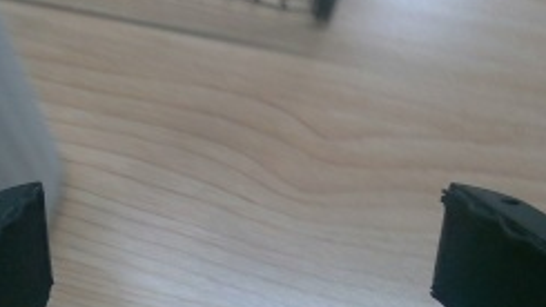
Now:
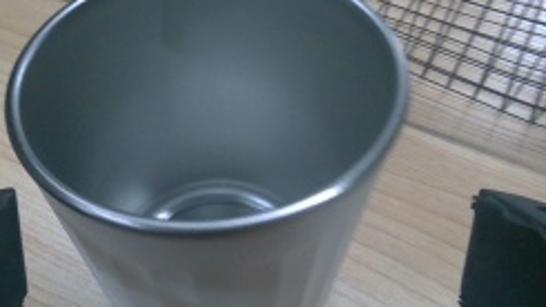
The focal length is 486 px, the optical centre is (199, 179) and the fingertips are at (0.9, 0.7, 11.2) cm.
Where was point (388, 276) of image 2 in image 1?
[134, 178]
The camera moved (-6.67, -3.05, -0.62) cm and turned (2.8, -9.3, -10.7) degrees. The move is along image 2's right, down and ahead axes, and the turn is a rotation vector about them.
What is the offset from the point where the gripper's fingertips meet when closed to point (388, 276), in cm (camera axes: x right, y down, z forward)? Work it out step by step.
Match in image 1: (134, 178)
Lens distortion: small
Without the rotation = (134, 178) rotated by (-2.8, 9.3, 10.7) degrees = (212, 197)
Parallax in x = 212 - 388 = -176 px
Pixels from centre = 212 - 199 = 13 px
Depth = (focal length × move right - pixels from centre × move ahead) / parallax = (486 × (-6.67) - 13 × (-0.62)) / (-176) = (-3241.62 - (-8.06)) / (-176) = -3233.56 / (-176) = 18.4 cm
Right of the camera = (x - centre x) × depth / focal length = (388 - 199) × 18.4 / 486 = 7.2 cm
Down from the camera = (y - centre y) × depth / focal length = (276 - 179) × 18.4 / 486 = 3.7 cm
From the fingertips = (right, down, depth) - fingertips = (7.2, 3.7, 18.4) - (0.9, 0.7, 11.2) = (6.3, 3.0, 7.2) cm
If I closed now, would that point be between the fingertips? no
